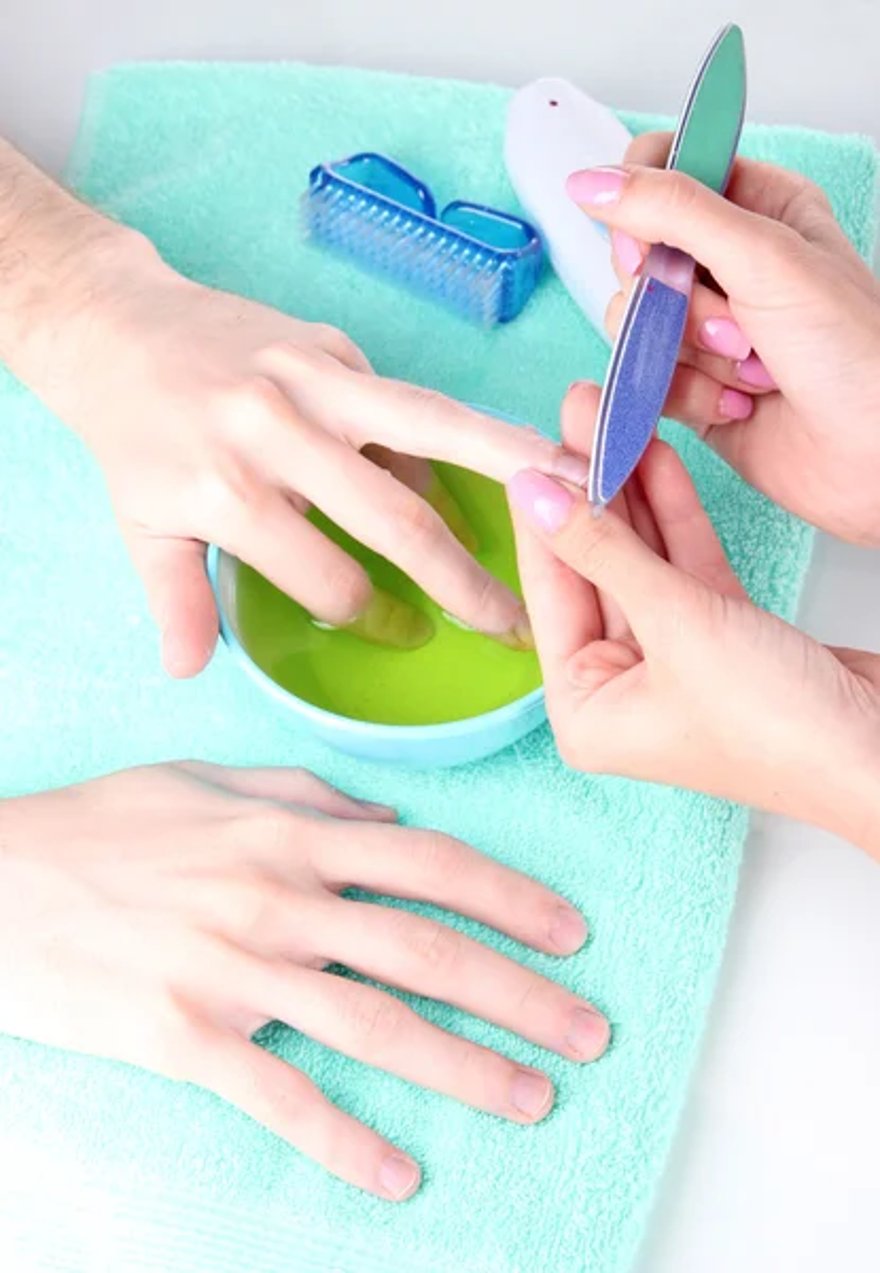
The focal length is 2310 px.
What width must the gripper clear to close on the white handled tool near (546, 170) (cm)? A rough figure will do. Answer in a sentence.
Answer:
The span of the white handled tool near (546, 170) from edge to edge is 4 centimetres.
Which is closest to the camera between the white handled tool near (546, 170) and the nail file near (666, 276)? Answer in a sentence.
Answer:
Between the nail file near (666, 276) and the white handled tool near (546, 170), the nearer to the camera turns out to be the nail file.
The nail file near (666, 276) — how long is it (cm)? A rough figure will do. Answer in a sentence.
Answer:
Based on the photo, the length of the nail file near (666, 276) is estimated at 16 centimetres.
